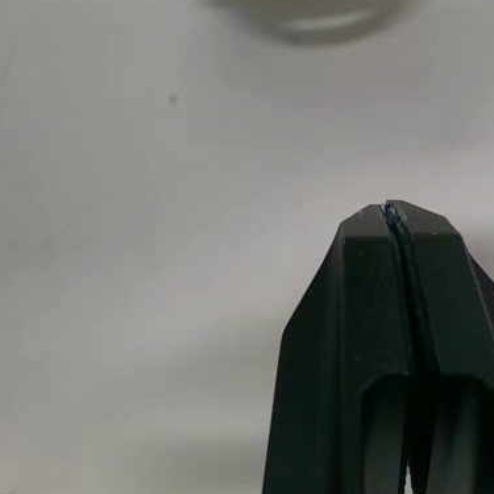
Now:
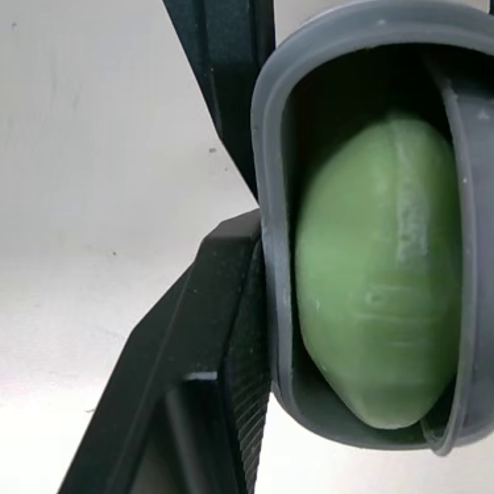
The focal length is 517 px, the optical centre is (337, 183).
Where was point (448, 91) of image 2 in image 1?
moved
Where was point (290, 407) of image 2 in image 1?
moved
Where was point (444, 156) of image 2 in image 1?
moved
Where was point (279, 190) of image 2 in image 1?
moved
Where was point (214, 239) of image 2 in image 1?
on the gripper
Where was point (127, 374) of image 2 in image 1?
on the gripper
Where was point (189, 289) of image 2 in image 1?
on the gripper
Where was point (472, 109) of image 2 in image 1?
out of view
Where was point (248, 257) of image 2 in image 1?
on the gripper
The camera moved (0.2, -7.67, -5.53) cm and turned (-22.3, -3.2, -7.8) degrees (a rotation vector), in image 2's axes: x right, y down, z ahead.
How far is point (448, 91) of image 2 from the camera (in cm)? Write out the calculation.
In image 1: it moved, so can't triangulate
Depth ≈ 6.0 cm
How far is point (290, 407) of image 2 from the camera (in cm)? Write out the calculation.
In image 1: it moved, so can't triangulate
Depth ≈ 7.2 cm
